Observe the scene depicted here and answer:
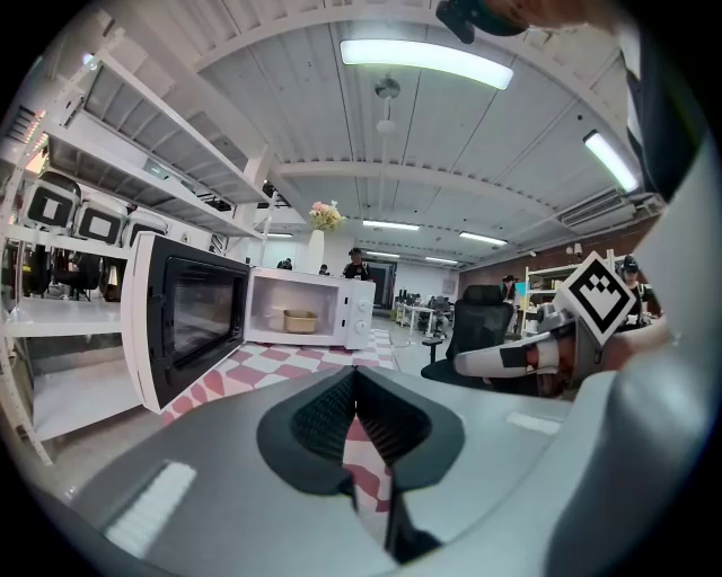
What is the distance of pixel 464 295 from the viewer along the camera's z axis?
1381 millimetres

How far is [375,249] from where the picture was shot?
14.667 ft

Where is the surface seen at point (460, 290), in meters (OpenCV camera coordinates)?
(3.030, 0.133, 4.579)

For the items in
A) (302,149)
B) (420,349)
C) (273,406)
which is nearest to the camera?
(273,406)

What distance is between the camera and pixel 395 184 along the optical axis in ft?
8.40

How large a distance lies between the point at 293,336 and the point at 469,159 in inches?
109.45

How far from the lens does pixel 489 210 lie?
265.4 centimetres

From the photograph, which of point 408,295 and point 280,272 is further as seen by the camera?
point 408,295

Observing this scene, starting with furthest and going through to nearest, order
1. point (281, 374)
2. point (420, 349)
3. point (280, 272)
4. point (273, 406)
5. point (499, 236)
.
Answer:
point (499, 236) > point (420, 349) > point (280, 272) > point (281, 374) > point (273, 406)

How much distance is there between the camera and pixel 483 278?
165.42 inches

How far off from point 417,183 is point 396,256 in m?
2.32

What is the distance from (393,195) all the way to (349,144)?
51.10 inches

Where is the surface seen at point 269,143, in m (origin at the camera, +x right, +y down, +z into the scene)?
(-1.244, -1.999, 1.821)

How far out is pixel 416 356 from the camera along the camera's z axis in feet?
8.94

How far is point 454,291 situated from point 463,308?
3.43 meters

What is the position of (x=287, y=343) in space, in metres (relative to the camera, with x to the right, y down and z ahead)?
(-0.228, 0.186, 0.514)

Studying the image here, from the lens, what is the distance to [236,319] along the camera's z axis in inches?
16.16

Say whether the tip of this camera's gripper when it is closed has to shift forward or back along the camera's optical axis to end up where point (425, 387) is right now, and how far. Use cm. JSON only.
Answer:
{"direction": "back", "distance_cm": 3.7}

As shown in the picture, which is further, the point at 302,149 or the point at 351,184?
the point at 351,184

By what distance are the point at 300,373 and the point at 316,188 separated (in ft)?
11.02

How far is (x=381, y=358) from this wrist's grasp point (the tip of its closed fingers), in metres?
0.48

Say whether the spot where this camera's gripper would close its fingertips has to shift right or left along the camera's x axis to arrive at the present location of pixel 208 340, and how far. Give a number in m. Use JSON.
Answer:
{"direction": "left", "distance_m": 0.319}

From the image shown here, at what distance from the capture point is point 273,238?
4.48 metres

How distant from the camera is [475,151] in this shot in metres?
1.56

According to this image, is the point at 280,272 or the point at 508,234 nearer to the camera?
the point at 280,272

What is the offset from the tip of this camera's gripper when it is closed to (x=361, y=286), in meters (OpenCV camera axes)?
(0.005, -0.050, 0.459)

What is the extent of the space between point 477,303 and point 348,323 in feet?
4.16
